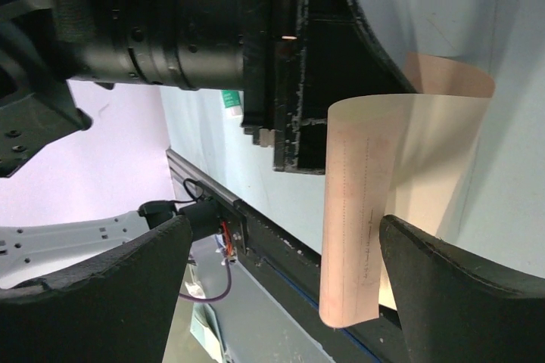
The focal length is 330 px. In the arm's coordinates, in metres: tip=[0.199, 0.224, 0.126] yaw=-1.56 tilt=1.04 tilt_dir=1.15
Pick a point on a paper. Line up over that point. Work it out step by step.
Paper: pixel (401, 136)
Going straight down, the gripper lands at: (440, 160)
Offset right in the picture ≈ 0.018 m (measured parallel to the ground, though from here the point appears left of the landing spot)
Offset up in the picture ≈ 0.037 m
Picture right, in the arm's axes = (cos(yaw), sin(yaw)) = (cos(-1.56), sin(-1.56)) = (0.011, -1.000)
Picture up, in the arm's axes = (-sin(yaw), cos(yaw)) = (1.000, 0.011)
Move = offset right × picture right + offset up × picture up = 0.018 × (0.011, -1.000) + 0.037 × (1.000, 0.011) = (0.037, -0.018) m
Target = tip + move = (0.199, 0.224) + (0.037, -0.018) = (0.236, 0.206) m
Distance to move = √(0.037² + (-0.018)²) = 0.041 m
Lined up to begin with (within 0.02 m)? 0.041 ≥ 0.02, so no
